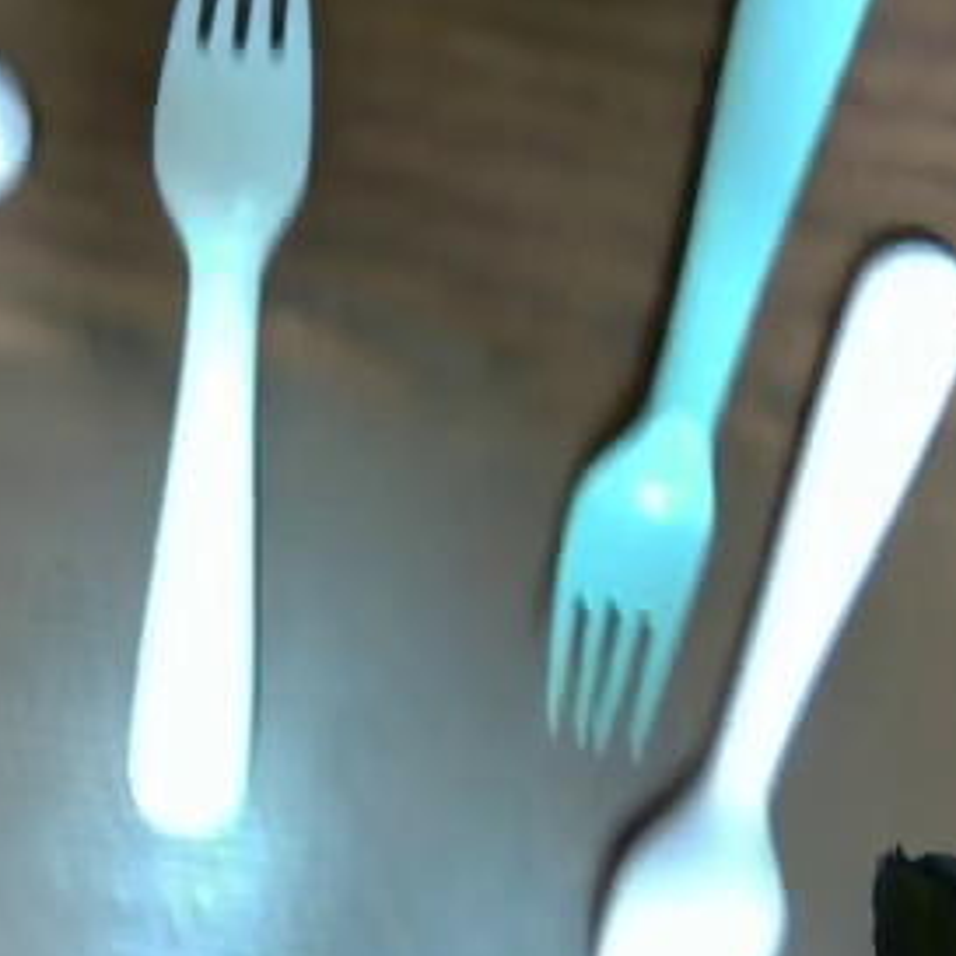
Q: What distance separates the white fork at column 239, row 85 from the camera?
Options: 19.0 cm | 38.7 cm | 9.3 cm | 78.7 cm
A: 19.0 cm
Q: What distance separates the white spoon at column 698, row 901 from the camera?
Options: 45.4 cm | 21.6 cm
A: 21.6 cm
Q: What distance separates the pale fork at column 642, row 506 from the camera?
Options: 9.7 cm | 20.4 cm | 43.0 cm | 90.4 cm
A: 20.4 cm
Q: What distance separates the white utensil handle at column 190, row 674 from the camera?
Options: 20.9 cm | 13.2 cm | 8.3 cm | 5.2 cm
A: 20.9 cm
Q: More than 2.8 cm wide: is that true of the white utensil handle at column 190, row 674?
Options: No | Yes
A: No
